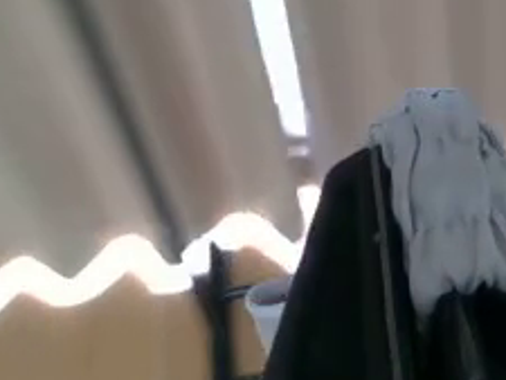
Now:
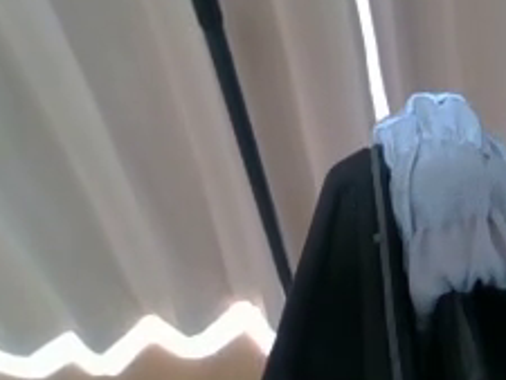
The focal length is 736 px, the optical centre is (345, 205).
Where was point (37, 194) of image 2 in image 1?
out of view
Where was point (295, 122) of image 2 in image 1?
[163, 11]
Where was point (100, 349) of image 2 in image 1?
out of view
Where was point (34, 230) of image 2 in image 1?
out of view
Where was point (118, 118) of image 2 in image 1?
out of view
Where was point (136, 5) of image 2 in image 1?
out of view
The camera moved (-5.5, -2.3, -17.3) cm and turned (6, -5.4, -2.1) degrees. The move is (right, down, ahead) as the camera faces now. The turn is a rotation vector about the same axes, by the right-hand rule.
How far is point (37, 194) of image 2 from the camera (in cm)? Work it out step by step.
In image 1: out of view, so can't triangulate
Depth ≈ 113.1 cm
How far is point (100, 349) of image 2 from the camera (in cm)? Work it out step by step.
In image 1: out of view, so can't triangulate
Depth ≈ 138.1 cm
